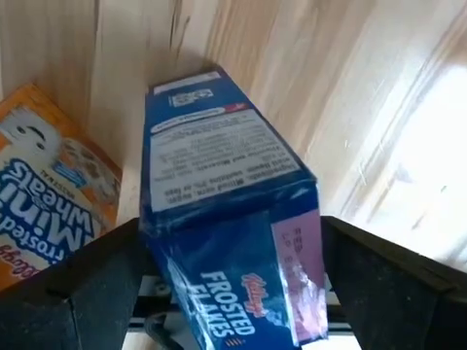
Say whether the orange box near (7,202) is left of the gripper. yep
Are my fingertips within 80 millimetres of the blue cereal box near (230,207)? yep
